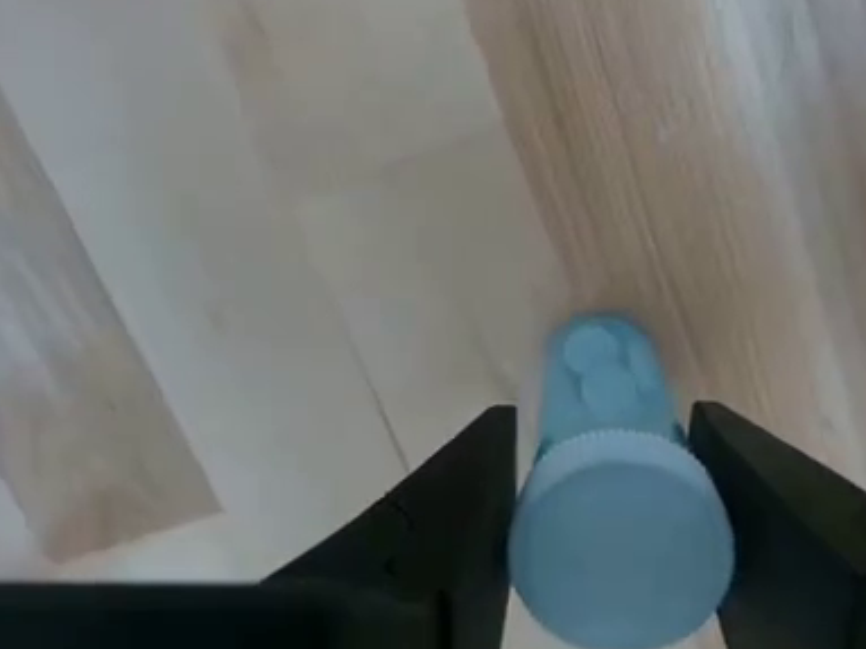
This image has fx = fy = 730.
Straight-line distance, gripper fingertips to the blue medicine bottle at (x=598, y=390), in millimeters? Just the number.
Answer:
8
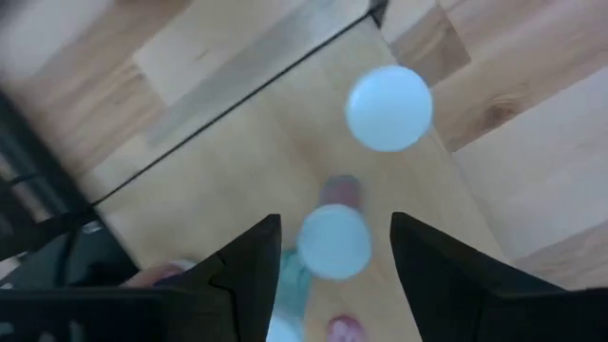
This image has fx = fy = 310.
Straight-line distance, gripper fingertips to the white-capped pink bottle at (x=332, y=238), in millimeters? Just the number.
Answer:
4
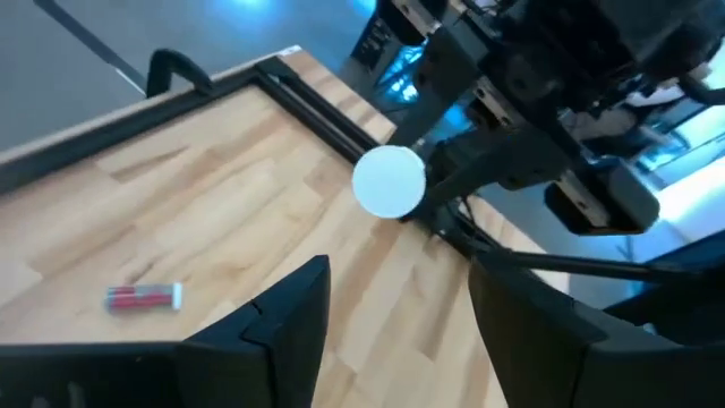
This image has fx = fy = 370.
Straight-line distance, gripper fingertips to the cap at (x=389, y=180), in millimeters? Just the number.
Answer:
34
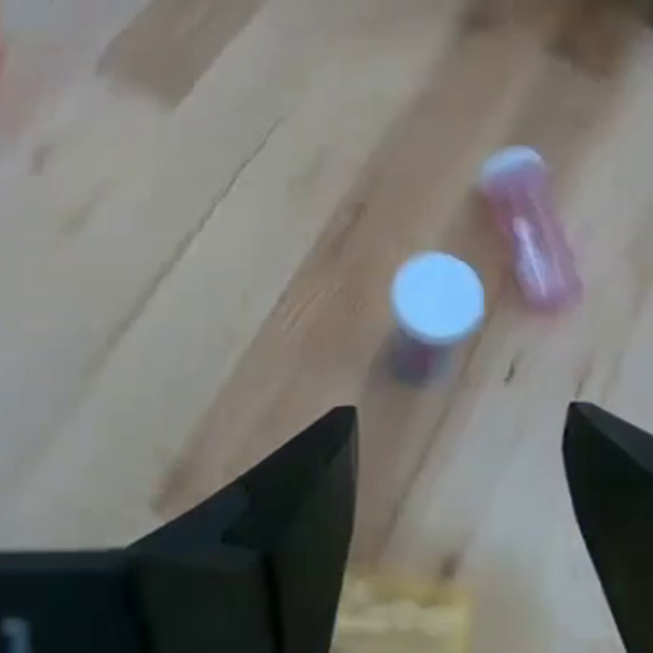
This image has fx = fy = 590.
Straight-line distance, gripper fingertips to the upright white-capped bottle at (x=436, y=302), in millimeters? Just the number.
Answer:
65
